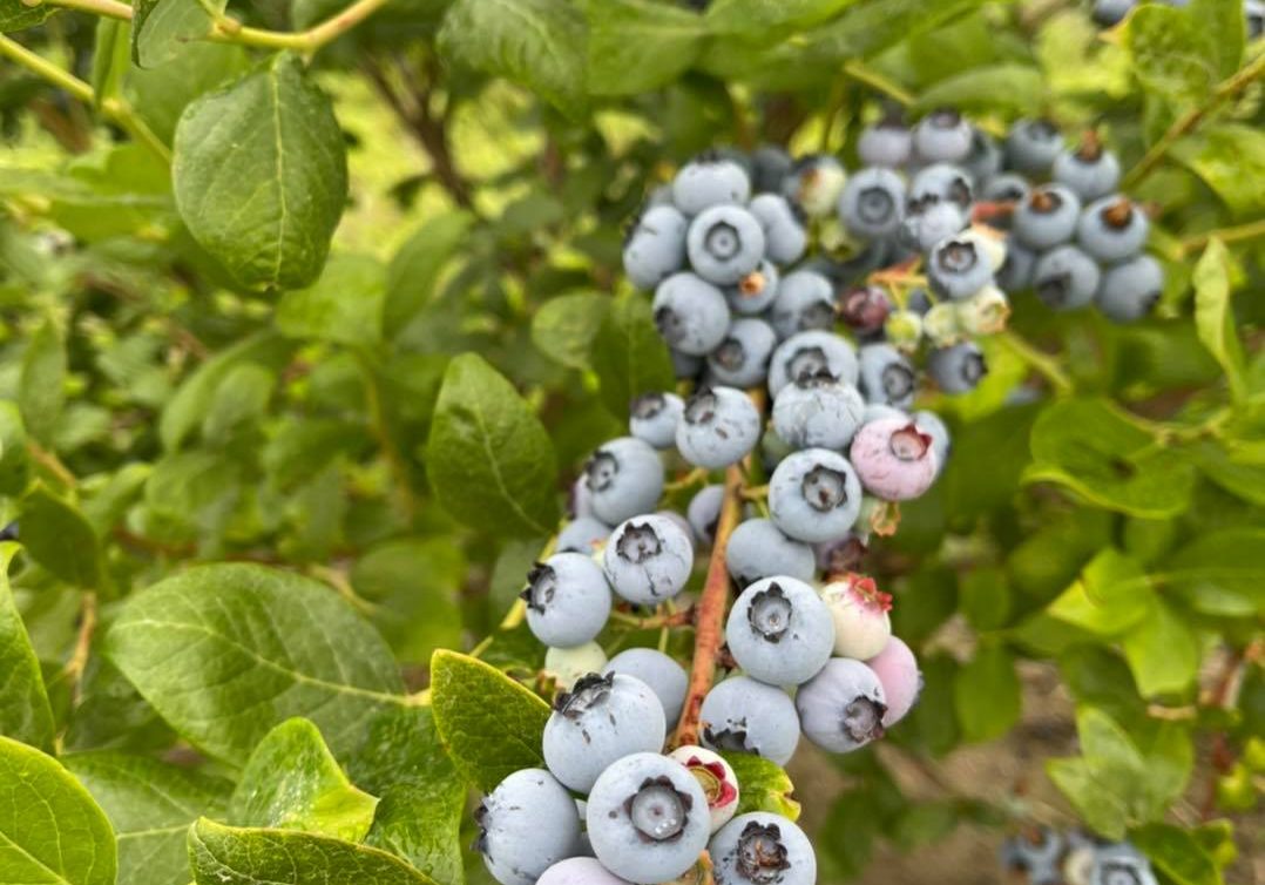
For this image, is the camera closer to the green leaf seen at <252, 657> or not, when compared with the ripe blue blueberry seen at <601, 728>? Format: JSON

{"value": false}

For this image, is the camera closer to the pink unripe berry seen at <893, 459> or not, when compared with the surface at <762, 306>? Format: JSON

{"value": true}

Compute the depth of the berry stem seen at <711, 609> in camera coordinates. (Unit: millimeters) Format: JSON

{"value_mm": 213}

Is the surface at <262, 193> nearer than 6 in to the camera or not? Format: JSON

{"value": false}

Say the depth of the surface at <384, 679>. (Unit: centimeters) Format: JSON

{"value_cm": 24.3}

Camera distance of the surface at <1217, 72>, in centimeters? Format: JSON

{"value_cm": 27.7}

